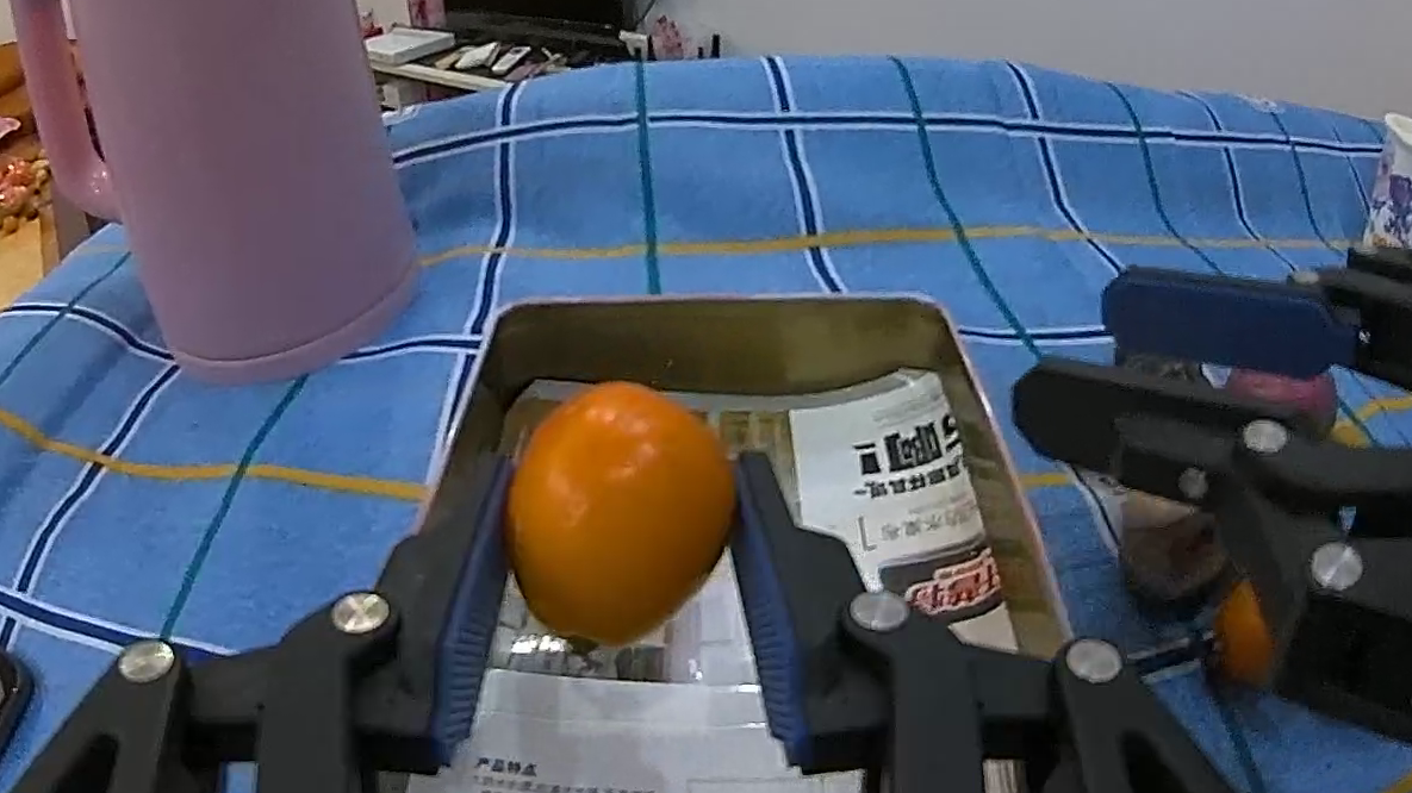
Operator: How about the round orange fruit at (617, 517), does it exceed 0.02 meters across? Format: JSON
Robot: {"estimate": true}
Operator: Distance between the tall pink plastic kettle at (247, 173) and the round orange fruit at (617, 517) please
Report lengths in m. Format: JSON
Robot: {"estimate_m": 0.227}
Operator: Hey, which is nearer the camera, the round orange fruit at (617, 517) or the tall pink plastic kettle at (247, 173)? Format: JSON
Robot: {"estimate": "round orange fruit"}
